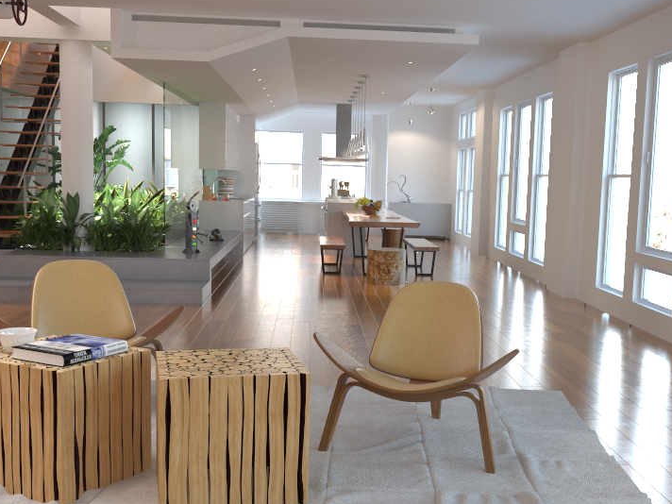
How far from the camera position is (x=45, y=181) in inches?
524

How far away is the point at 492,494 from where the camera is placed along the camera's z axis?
328 cm

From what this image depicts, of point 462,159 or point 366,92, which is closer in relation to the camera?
point 366,92

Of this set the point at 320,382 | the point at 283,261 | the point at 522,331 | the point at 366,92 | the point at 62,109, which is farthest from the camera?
the point at 366,92

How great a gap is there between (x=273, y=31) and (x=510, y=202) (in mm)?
5386

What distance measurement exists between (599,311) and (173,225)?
5.30 metres

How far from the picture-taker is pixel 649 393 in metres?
4.96

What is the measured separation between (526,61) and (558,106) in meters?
1.14

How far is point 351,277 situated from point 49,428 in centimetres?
741

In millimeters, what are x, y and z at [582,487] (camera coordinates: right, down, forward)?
(1022, 975, 3389)

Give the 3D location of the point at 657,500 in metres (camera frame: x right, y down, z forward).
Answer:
(1.29, 1.00, 3.26)

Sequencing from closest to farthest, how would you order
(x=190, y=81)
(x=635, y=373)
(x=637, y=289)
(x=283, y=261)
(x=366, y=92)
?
(x=635, y=373)
(x=637, y=289)
(x=190, y=81)
(x=283, y=261)
(x=366, y=92)

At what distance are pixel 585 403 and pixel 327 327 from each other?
272 cm

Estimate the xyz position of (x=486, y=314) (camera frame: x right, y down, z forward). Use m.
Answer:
(1.41, 0.59, 7.75)

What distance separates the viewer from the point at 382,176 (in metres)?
17.9

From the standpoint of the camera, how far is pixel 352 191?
1807 cm

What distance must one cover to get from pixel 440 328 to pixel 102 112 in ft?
34.2

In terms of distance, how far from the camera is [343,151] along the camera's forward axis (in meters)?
15.2

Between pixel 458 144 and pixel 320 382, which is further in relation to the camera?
pixel 458 144

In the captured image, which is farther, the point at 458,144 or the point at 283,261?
the point at 458,144

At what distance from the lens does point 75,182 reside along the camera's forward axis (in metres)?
9.09

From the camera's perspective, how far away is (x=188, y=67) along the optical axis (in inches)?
331

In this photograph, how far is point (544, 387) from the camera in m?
5.06
